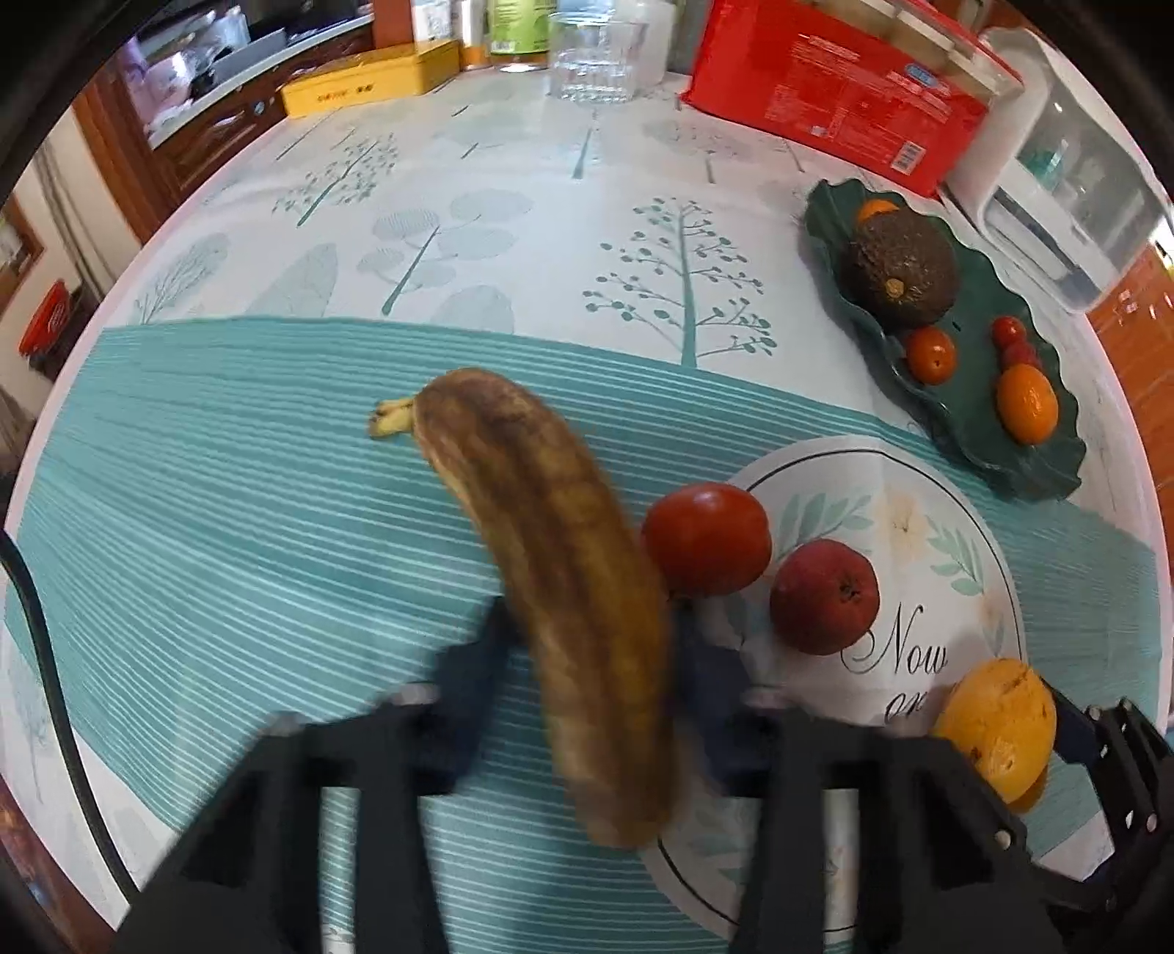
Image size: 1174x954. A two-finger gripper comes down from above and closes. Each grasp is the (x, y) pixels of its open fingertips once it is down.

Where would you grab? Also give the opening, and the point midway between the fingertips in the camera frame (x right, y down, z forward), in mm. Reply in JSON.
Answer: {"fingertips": [[784, 520], [826, 687]], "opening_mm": 56, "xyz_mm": [71, 33, 127]}

